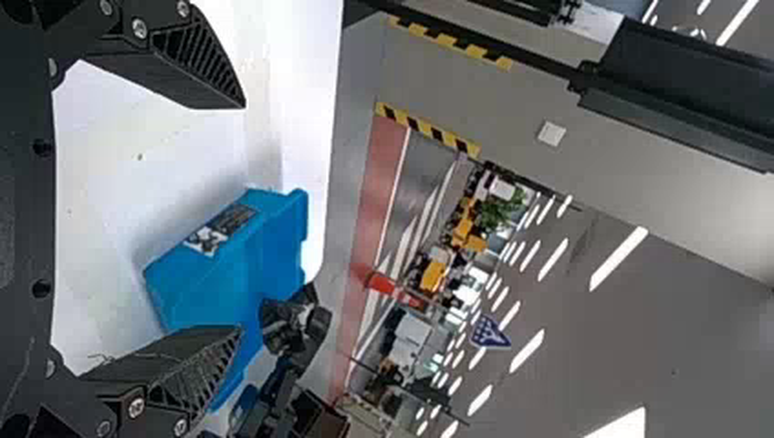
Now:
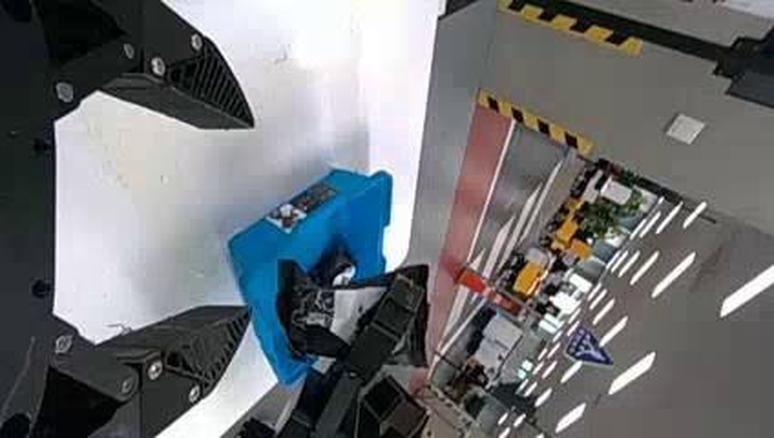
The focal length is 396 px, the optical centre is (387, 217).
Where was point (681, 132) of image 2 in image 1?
[549, 136]
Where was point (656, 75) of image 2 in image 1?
[526, 88]
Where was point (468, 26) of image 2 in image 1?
[363, 39]
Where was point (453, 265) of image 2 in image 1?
[362, 270]
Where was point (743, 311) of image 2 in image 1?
[606, 284]
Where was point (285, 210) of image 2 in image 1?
[203, 234]
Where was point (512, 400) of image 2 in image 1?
[427, 393]
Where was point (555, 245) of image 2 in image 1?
[454, 242]
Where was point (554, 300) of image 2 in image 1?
[457, 293]
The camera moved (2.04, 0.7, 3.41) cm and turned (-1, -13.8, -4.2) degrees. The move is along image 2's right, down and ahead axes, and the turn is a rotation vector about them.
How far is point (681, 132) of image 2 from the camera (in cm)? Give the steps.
Match in image 1: (549, 136)
Lens distortion: small
Without the rotation = (549, 136) rotated by (1, 13.8, 4.2) degrees = (683, 134)
Shift in x = 683 - 681 = 2 px, too small to triangulate
Depth by eye ~ 202.4 cm
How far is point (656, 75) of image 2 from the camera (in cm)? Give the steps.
Match in image 1: (526, 88)
Lens distortion: small
Without the rotation = (526, 88) rotated by (1, 13.8, 4.2) degrees = (658, 79)
Shift in y = 79 - 75 = 4 px, too small to triangulate
Depth by eye ~ 196.2 cm
